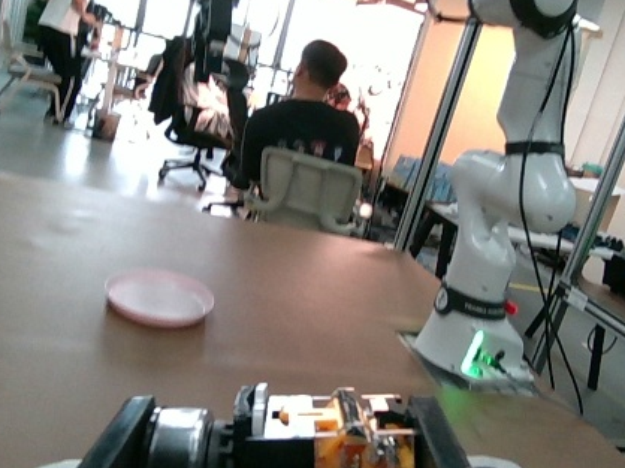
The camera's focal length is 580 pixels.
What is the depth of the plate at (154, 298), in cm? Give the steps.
Actual span ≈ 18.3 cm
Opposite edges: (108, 298), (213, 298)
Span in the image = 213 - 108 = 105 px
Depth = focal length × actual span / span in the image = 580 × 18.3 / 105 = 101.1 cm
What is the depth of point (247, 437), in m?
0.133
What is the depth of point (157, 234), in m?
1.352
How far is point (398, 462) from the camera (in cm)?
13.4
